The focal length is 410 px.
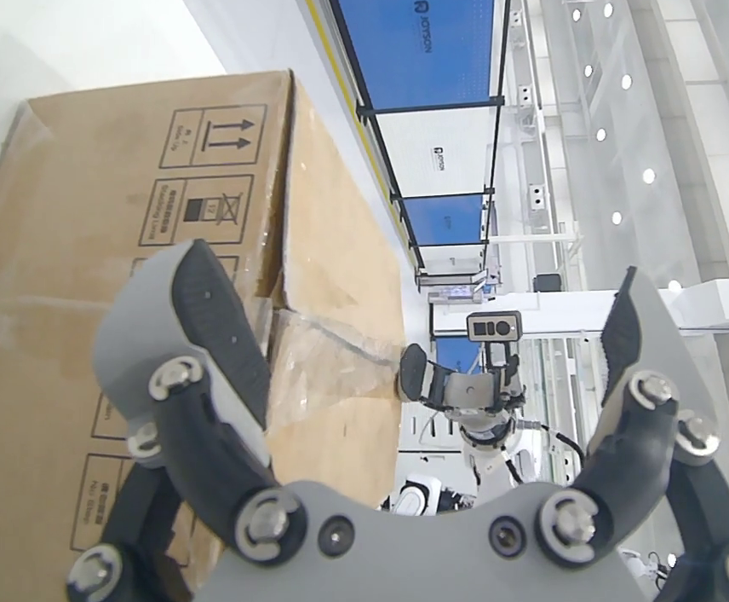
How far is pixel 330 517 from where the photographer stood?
66 millimetres

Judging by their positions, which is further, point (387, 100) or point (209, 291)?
point (387, 100)

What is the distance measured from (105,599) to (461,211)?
443.1cm

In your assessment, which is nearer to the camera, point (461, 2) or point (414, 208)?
point (461, 2)

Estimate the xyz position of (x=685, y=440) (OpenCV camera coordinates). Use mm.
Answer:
(61, 27, 72)

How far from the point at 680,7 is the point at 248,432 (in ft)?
24.07

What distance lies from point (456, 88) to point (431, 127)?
0.46 metres

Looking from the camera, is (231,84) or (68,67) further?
(68,67)

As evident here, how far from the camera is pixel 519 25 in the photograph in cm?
577.4

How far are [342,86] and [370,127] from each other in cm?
55.3

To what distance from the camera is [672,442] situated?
0.07m

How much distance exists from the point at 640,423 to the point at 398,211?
4547mm

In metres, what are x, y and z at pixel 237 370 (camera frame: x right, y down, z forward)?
(-0.028, 0.015, 0.097)

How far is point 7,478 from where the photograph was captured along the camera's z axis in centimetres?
17.8

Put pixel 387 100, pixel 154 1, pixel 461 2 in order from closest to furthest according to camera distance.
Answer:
1. pixel 154 1
2. pixel 461 2
3. pixel 387 100

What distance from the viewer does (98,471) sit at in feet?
0.55

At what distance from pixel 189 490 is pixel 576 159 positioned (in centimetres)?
749.1

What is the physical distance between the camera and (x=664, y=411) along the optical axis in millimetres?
72

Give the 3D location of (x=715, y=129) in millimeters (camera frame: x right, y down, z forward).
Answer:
(4376, -2112, 4242)

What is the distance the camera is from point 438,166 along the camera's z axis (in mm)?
3537

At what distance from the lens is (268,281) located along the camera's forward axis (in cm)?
17.8

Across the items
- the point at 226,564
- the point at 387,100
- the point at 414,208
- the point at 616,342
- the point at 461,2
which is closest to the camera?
the point at 226,564

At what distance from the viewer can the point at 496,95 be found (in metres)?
2.62
